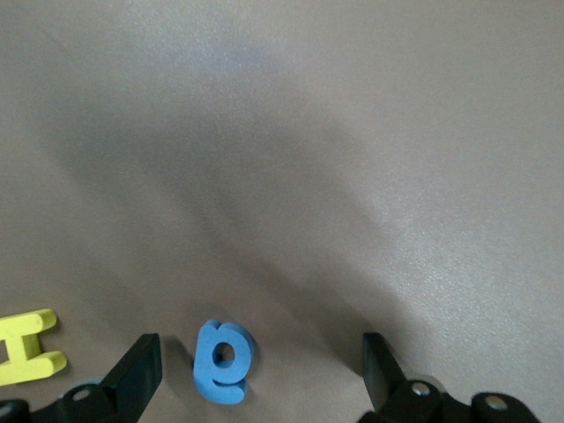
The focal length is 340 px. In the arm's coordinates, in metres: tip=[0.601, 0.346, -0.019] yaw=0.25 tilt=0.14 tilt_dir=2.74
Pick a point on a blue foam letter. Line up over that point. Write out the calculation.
Blue foam letter: pixel (218, 376)
Where the gripper would land: (261, 336)
Offset right in the image ≈ -0.015 m
Offset up in the image ≈ -0.010 m
Image right, in the arm's axes = (cos(yaw), sin(yaw)) = (cos(0.25), sin(0.25)) = (0.969, 0.247)
Image up, in the arm's axes = (-sin(yaw), cos(yaw)) = (-0.247, 0.969)
Move = offset right × image right + offset up × image up = -0.015 × (0.969, 0.247) + (-0.010) × (-0.247, 0.969) = (-0.012, -0.013) m
Goal = tip + move = (0.601, 0.346) + (-0.012, -0.013) = (0.589, 0.333) m
Length of the move = √((-0.012)² + (-0.013)²) = 0.018 m
Lined up before the move (within 0.02 m)? 0.018 < 0.02, so yes
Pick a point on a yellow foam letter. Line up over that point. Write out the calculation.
Yellow foam letter: pixel (26, 365)
Where the gripper would land: (261, 336)
Offset right in the image ≈ -0.102 m
Offset up in the image ≈ -0.007 m
Image right, in the arm's axes = (cos(yaw), sin(yaw)) = (cos(0.25), sin(0.25)) = (0.969, 0.247)
Image up, in the arm's axes = (-sin(yaw), cos(yaw)) = (-0.247, 0.969)
Move = offset right × image right + offset up × image up = -0.102 × (0.969, 0.247) + (-0.007) × (-0.247, 0.969) = (-0.097, -0.032) m
Goal = tip + move = (0.601, 0.346) + (-0.097, -0.032) = (0.504, 0.314) m
Length of the move = √((-0.097)² + (-0.032)²) = 0.102 m
Lined up before the move (within 0.02 m)? 0.102 ≥ 0.02, so no
